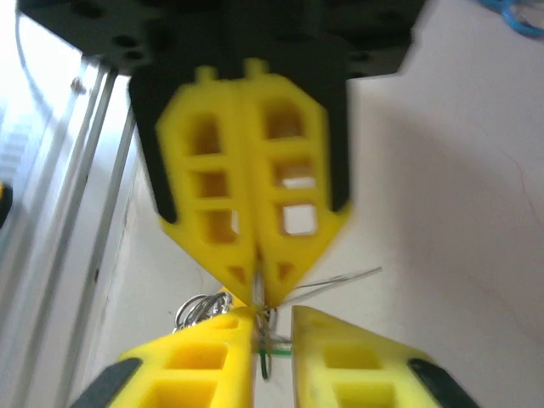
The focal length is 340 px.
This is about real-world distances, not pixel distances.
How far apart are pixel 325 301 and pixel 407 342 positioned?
8.2 cm

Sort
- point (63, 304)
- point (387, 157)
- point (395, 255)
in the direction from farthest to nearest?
point (387, 157) > point (395, 255) > point (63, 304)

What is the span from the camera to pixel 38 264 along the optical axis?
0.276 meters

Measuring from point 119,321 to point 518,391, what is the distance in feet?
1.157

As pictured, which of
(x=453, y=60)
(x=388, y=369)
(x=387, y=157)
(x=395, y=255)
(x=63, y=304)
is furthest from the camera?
(x=453, y=60)

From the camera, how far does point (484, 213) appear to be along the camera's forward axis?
0.349 metres

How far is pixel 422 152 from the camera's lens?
1.190 ft

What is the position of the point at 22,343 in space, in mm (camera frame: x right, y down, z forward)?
(-193, 109, 257)

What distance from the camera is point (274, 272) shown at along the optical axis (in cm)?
8.8

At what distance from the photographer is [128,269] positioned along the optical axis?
285mm

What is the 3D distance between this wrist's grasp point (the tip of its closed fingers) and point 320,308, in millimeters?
215

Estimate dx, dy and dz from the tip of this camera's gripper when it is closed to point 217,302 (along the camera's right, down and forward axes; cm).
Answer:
(-4.6, 4.9, 18.7)

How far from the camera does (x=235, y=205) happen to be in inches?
3.28

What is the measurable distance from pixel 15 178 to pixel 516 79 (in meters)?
0.567

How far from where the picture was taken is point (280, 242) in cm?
8.5

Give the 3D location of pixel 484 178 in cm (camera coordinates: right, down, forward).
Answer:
(23.5, -2.8, 36.3)

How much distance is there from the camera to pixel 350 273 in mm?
310

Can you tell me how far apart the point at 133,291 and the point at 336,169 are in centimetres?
25.4

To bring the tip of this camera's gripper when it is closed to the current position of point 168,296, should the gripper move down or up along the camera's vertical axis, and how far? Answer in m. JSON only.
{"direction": "down", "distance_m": 0.045}

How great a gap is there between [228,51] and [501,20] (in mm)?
533

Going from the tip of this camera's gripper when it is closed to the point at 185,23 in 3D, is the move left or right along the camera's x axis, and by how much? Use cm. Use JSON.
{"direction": "left", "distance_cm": 2.1}

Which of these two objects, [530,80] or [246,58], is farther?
[530,80]

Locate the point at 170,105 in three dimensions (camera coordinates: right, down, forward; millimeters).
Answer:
(-24, -23, 80)

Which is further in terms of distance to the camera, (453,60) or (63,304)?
(453,60)

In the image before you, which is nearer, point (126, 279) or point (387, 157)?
point (126, 279)

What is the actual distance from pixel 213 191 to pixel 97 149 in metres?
0.275

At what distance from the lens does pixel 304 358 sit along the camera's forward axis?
0.214 ft
